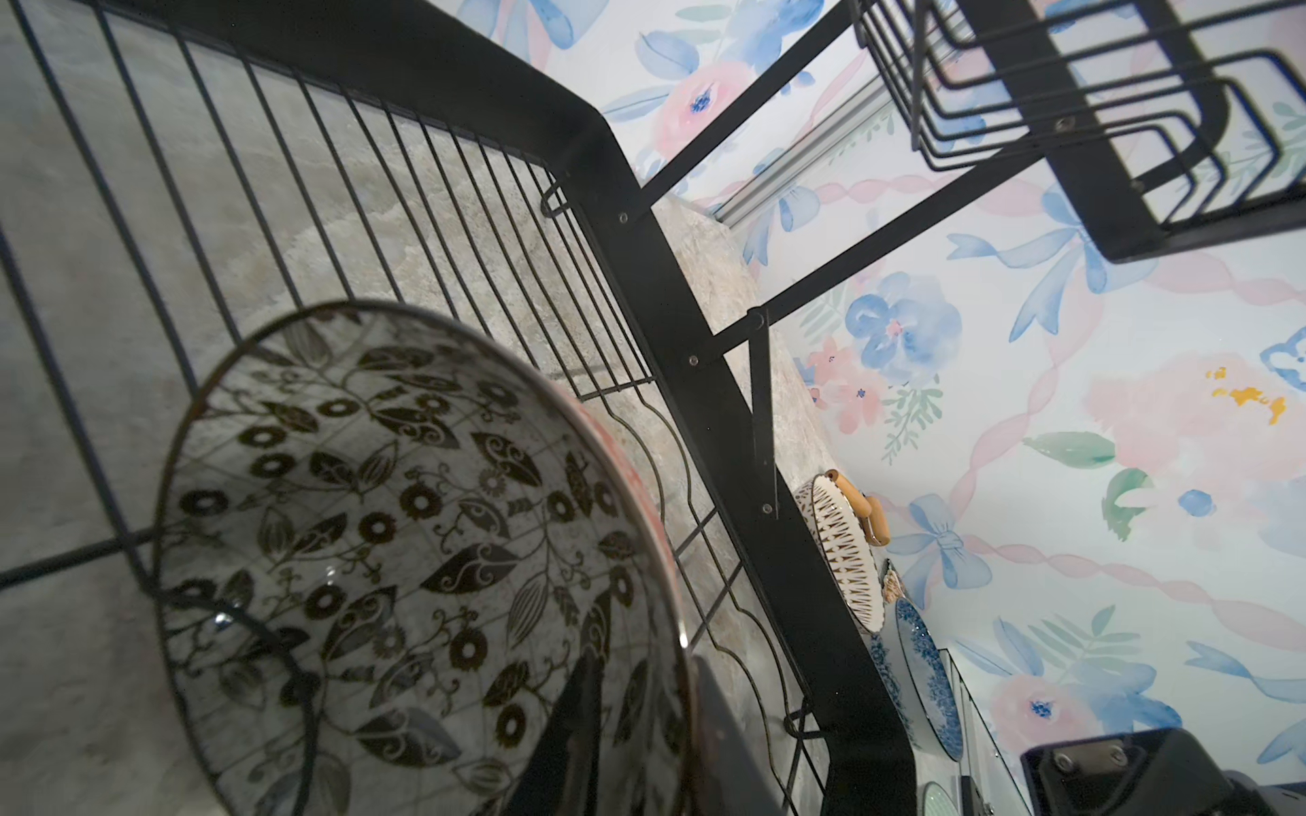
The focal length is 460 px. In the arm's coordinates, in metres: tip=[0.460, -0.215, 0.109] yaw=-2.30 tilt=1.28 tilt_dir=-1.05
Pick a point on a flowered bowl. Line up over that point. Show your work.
Flowered bowl: at (396, 500)
Where the gripper would land: (521, 701)
Error right in the image ≈ -0.045 m
Error up in the image ≈ 0.039 m
Image right, in the arm's axes = (cos(yaw), sin(yaw)) = (cos(-2.30), sin(-2.30)) = (-0.666, -0.746)
Image up, in the arm's axes = (-sin(yaw), cos(yaw)) = (0.746, -0.666)
Move = error right * image right + error up * image up = -0.045 * (-0.666, -0.746) + 0.039 * (0.746, -0.666) = (0.059, 0.008) m
Goal = tip + move = (0.460, -0.215) + (0.059, 0.008) = (0.519, -0.207) m
Length of the move = sqrt(0.059^2 + 0.008^2) = 0.060 m
Lined up before the move (within 0.02 m)? 0.060 >= 0.02, so no
